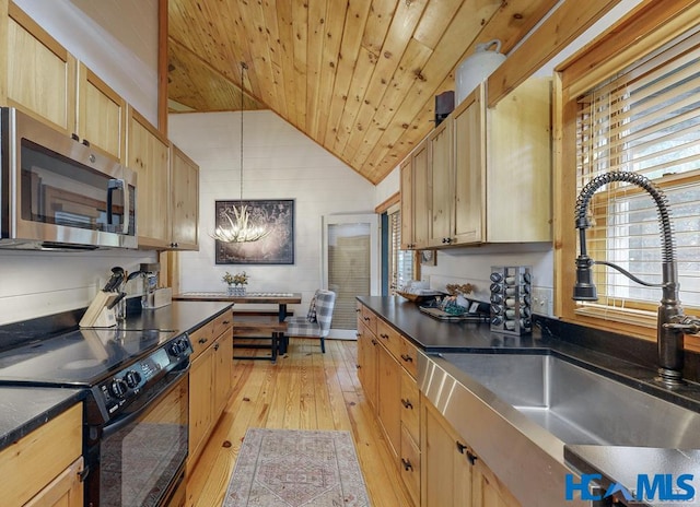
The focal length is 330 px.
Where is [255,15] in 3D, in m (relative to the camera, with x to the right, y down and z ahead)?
(-0.84, -2.12, 2.90)

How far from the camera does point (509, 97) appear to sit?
5.28 feet

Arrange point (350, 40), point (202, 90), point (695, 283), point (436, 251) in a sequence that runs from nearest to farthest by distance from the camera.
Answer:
point (695, 283)
point (350, 40)
point (436, 251)
point (202, 90)

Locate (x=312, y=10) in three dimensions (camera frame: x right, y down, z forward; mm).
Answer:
(-282, -1818, 2438)

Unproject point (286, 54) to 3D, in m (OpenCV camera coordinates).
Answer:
(-0.63, -1.97, 3.22)

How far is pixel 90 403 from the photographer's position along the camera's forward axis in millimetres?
984

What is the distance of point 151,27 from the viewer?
281cm

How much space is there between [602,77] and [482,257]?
130cm

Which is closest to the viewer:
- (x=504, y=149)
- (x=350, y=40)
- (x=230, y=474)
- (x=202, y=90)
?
(x=504, y=149)

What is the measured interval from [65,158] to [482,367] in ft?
6.17

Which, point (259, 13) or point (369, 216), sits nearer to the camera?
point (259, 13)

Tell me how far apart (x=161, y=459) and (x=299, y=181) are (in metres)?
4.35

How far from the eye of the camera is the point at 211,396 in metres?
2.27

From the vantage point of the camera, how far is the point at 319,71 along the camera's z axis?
3.11 metres

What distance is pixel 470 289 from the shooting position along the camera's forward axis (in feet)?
8.02

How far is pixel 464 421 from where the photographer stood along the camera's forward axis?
106cm

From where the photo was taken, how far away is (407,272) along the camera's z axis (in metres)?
4.12

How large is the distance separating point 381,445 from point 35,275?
7.49 feet

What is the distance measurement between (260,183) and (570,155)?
4563 millimetres

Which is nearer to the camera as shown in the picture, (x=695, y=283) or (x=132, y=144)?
(x=695, y=283)

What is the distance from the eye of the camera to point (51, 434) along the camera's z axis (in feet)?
2.80

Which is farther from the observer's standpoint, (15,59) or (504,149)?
(504,149)

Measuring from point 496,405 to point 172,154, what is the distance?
2.75 meters
